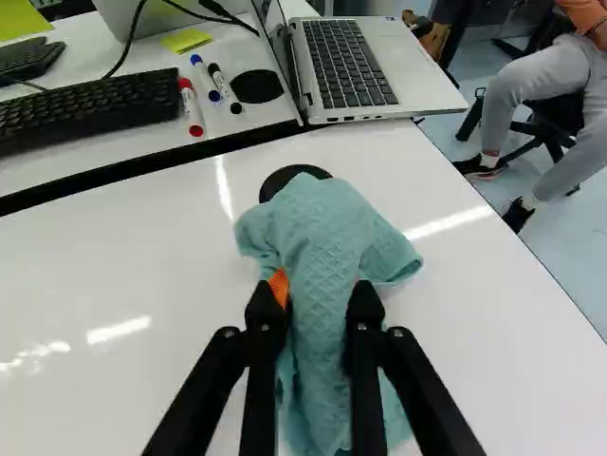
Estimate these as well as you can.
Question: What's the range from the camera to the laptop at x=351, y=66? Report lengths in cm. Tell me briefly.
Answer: That's 34.8 centimetres.

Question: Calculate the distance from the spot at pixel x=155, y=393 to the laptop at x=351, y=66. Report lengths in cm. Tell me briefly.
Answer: They're about 45.6 centimetres apart.

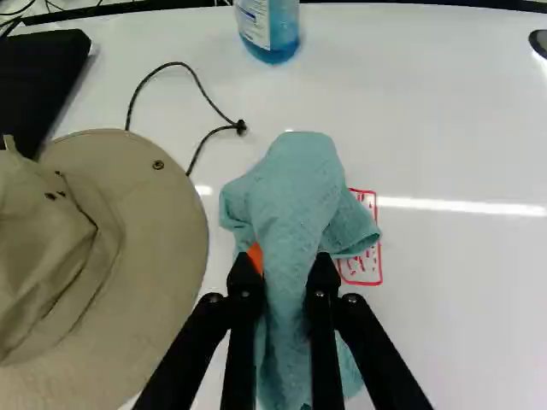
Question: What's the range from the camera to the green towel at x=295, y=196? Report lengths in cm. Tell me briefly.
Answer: That's 12.4 centimetres.

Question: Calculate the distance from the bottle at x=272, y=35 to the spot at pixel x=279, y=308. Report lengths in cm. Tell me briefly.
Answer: They're about 31.9 centimetres apart.

